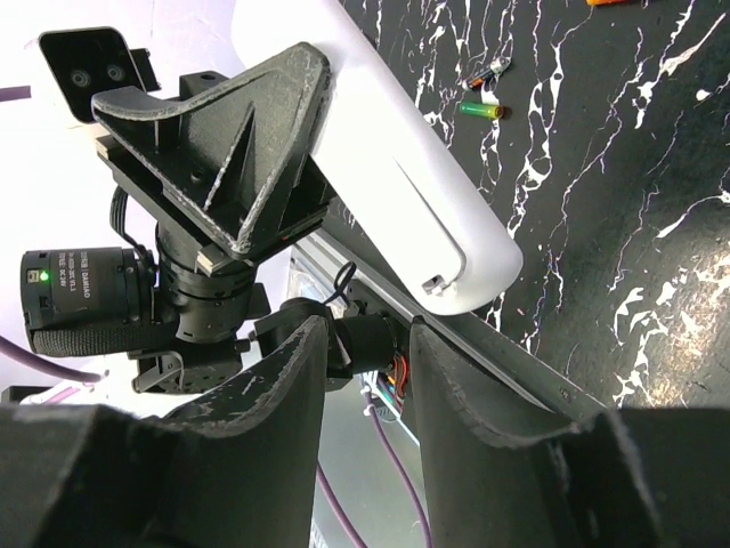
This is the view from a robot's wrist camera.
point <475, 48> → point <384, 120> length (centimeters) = 29
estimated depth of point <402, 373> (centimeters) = 49
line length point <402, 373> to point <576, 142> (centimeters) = 29
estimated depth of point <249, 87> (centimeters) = 16
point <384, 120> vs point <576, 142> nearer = point <384, 120>
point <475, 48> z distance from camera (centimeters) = 38
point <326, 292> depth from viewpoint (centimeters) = 65
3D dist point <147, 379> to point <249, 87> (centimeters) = 23
